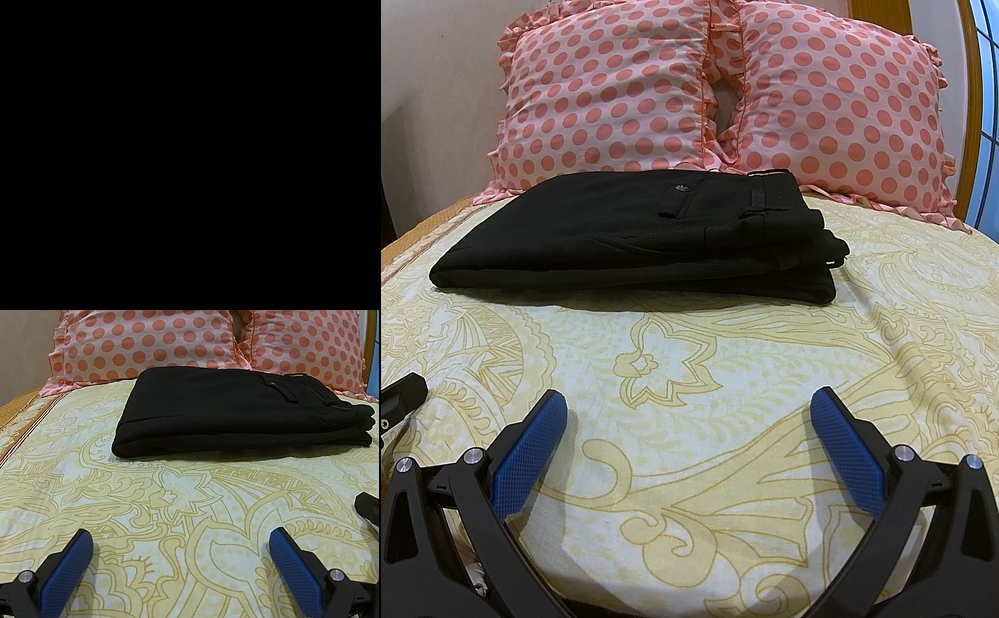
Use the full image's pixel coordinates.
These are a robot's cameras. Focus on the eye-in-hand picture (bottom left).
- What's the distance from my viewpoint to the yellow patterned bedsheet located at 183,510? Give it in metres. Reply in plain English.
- I'd estimate 0.139 m.
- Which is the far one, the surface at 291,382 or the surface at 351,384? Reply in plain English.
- The surface at 351,384, it's more distant.
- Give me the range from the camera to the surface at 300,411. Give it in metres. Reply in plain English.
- The camera is 0.219 m from the surface at 300,411.
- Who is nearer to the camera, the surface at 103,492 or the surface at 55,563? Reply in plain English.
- That would be the surface at 55,563.
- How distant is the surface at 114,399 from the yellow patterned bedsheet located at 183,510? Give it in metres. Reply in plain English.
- That's roughly 0.254 m.
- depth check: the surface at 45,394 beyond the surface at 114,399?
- yes
